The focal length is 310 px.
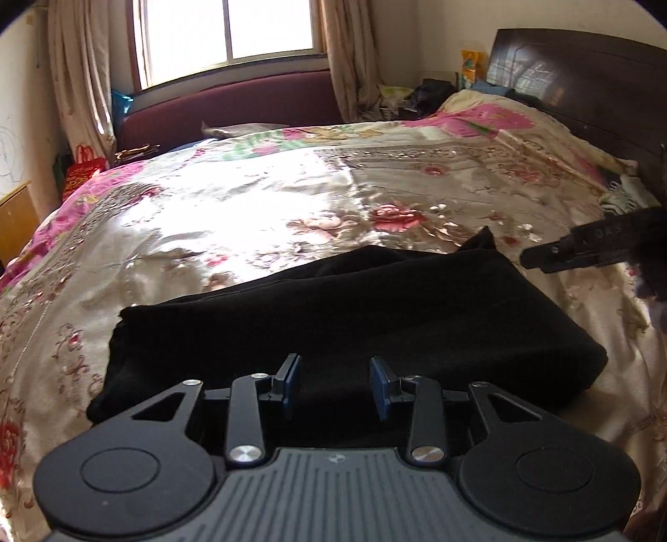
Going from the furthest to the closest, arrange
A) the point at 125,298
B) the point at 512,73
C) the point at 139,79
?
the point at 139,79, the point at 512,73, the point at 125,298

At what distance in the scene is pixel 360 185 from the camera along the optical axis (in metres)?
0.57

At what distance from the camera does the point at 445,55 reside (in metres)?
1.59

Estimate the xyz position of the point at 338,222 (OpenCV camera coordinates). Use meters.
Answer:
(0.000, -0.100, 0.457)

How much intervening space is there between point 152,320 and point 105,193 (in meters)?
0.84

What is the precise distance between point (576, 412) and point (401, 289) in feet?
0.60

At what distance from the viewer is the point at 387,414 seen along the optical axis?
0.308ft

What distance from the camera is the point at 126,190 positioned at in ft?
2.30

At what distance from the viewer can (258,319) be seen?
21.8cm

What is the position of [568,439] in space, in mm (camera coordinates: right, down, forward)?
(57, 37, 55)

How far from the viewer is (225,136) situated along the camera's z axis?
5.410 ft

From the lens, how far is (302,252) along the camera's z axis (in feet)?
1.28

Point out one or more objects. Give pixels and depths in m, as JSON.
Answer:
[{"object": "black pants", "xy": [354, 317], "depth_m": 0.229}, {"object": "flowered bedspread", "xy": [258, 200], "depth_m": 0.536}]

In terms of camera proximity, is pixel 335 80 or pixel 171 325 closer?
pixel 171 325

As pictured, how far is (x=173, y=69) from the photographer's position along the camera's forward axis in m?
1.66

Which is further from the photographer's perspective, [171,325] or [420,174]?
[420,174]

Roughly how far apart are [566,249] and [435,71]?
2249mm

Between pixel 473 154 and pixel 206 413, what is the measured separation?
2.920 feet
